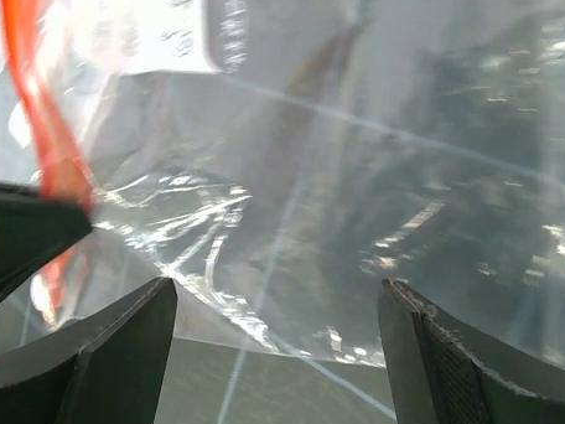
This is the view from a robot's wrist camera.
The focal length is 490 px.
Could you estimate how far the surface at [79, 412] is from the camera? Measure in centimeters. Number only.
7.9
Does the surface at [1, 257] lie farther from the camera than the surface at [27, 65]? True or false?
False
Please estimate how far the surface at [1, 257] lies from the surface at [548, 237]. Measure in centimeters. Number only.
19.5
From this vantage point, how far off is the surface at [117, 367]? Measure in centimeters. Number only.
9.6
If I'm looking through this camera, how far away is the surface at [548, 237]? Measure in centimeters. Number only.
16.3
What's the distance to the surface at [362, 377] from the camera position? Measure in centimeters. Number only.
20.4
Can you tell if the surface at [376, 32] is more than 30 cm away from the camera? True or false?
False
